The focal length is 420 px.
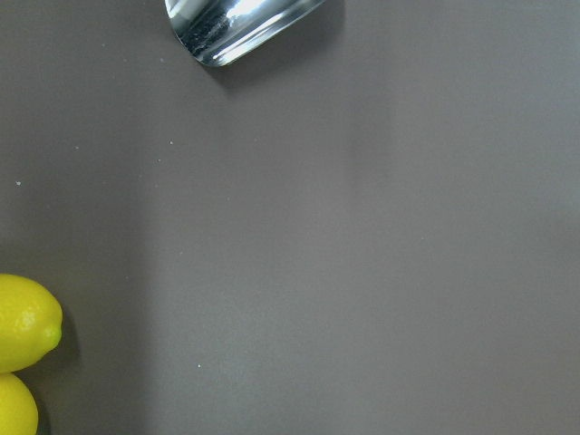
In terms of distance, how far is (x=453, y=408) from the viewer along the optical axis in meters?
0.368

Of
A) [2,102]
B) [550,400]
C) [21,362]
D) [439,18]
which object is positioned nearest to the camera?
[21,362]

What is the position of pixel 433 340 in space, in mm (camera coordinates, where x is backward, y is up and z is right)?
(-361, -107, 123)

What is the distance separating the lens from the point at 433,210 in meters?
0.352

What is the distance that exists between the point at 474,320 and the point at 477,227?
0.265 feet

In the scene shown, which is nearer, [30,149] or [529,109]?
[30,149]

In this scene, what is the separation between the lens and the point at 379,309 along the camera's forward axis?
354 millimetres

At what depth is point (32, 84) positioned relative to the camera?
0.315m

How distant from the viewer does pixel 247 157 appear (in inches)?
13.14

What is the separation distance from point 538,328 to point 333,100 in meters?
0.269

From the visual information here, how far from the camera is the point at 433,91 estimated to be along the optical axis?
0.343 metres

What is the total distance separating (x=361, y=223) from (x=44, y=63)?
27.4 centimetres

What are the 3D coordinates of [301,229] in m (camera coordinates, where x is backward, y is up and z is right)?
(-0.343, -0.011, 0.008)

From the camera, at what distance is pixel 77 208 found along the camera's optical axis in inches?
12.79

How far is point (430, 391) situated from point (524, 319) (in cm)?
10.3

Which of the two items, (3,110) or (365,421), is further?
(365,421)

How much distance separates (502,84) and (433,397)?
0.273 meters

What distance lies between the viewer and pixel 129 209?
32.9 centimetres

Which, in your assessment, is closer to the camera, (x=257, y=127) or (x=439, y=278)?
(x=257, y=127)

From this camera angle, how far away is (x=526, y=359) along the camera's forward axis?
0.371 m

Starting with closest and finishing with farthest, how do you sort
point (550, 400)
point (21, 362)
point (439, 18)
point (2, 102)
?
point (21, 362) → point (2, 102) → point (439, 18) → point (550, 400)

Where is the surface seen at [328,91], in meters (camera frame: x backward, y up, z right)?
(-0.336, 0.100, 0.030)

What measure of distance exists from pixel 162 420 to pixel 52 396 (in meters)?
0.089
